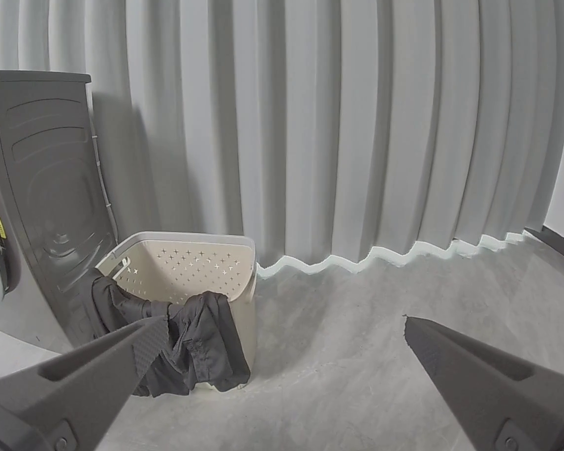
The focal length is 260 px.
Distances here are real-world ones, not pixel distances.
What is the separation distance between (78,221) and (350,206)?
0.984 m

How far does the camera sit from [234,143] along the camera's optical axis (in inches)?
36.58

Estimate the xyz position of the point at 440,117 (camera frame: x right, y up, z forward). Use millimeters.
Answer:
(671, 439, 911)

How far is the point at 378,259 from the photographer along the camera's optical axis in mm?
1178

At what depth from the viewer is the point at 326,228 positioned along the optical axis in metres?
1.075

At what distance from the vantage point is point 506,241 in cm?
118.0

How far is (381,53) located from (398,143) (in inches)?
14.36

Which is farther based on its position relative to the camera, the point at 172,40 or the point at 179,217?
the point at 179,217

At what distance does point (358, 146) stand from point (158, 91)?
30.43 inches

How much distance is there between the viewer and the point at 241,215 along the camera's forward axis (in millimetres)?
1076

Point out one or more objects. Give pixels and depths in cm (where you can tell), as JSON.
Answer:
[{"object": "dark grey washing machine", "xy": [19, 192]}, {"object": "cream laundry basket", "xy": [186, 269], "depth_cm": 74.7}]

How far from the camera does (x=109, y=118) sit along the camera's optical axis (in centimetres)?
80.2

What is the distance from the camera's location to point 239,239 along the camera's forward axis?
0.688 metres

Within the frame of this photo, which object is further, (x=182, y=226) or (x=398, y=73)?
(x=182, y=226)

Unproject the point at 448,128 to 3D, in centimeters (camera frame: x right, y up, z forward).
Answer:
(70.9, 39.3, 91.9)

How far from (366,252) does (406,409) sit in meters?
0.683

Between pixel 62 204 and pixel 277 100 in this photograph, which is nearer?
pixel 62 204

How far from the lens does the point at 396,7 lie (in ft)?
2.340
